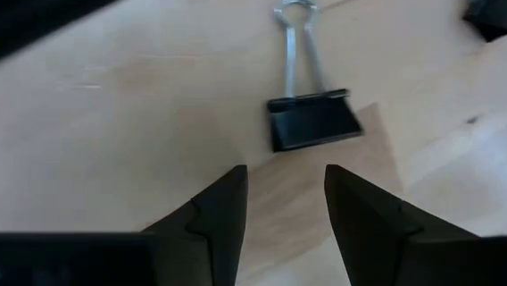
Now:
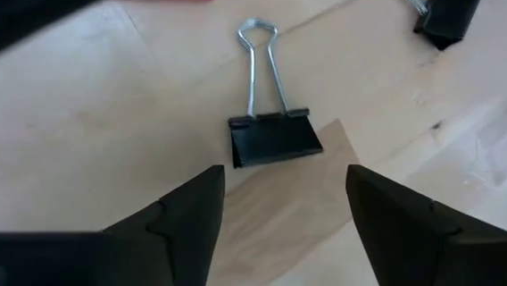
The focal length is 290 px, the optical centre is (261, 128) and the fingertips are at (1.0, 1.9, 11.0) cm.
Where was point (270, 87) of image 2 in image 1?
[307, 66]
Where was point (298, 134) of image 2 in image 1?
[336, 117]
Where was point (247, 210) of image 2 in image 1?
[276, 185]
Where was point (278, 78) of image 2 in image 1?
[317, 57]
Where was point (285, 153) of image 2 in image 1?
[322, 137]
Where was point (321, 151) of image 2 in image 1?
[357, 134]
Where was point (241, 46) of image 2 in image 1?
[277, 22]
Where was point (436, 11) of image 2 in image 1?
out of view
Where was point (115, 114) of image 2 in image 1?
[150, 77]
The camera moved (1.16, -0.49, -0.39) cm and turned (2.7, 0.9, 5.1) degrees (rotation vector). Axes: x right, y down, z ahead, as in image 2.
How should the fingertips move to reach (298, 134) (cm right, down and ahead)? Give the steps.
In image 1: (336, 117)
Lens distortion: small
Without the rotation = (336, 117) rotated by (-2.7, -0.9, -5.1) degrees = (330, 124)
Parallax in x = 330 - 298 = 32 px
Pixels from centre = 330 - 261 = 69 px
Depth = (focal length * move right - pixels from centre * move ahead) / parallax = (290 * 1.16 - 69 * (-0.39)) / 32 = (336.4 - (-26.91)) / 32 = 363.31 / 32 = 11.4 cm
Right of the camera = (x - centre x) * depth / focal length = (298 - 261) * 11.4 / 290 = 1.5 cm
Down from the camera = (y - centre y) * depth / focal length = (134 - 128) * 11.4 / 290 = 0.2 cm
Offset = (right, down, depth) - fingertips = (1.5, 0.2, 11.4) - (1.0, 1.9, 11.0) = (0.5, -1.7, 0.4) cm
Between the fingers? maybe
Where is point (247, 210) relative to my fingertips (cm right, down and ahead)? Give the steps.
In image 1: (276, 185)
Lens distortion: small
Without the rotation = (276, 185) rotated by (-2.7, -0.9, -5.1) degrees = (277, 198)
Parallax in x = 277 - 247 = 30 px
Pixels from centre = 277 - 261 = 16 px
Depth = (focal length * move right - pixels from centre * move ahead) / parallax = (290 * 1.16 - 16 * (-0.39)) / 30 = (336.4 - (-6.24)) / 30 = 342.64 / 30 = 11.4 cm
Right of the camera = (x - centre x) * depth / focal length = (247 - 261) * 11.4 / 290 = -0.6 cm
Down from the camera = (y - centre y) * depth / focal length = (210 - 128) * 11.4 / 290 = 3.2 cm
Offset = (right, down, depth) - fingertips = (-0.6, 3.2, 11.4) - (1.0, 1.9, 11.0) = (-1.6, 1.3, 0.4) cm
Between the fingers? maybe
